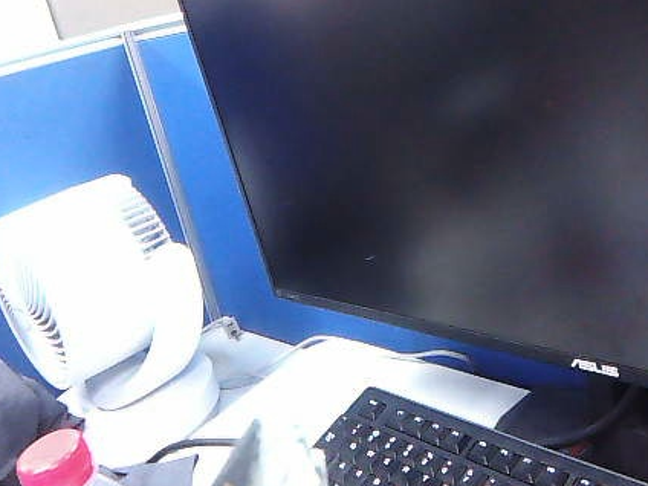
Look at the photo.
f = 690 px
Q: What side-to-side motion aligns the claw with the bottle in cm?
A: left by 10.7
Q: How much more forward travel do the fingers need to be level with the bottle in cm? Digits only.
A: 11.2
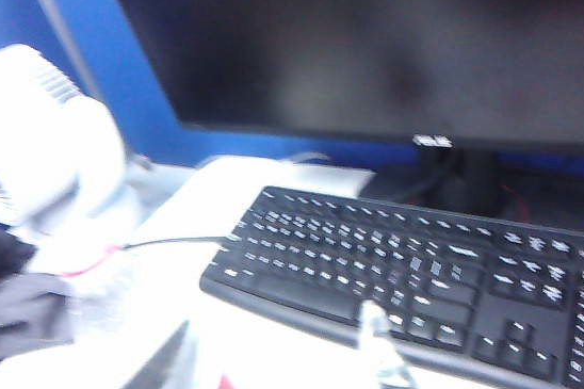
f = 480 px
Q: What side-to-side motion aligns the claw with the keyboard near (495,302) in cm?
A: right by 14.5
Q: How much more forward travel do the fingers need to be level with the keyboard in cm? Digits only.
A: 21.0
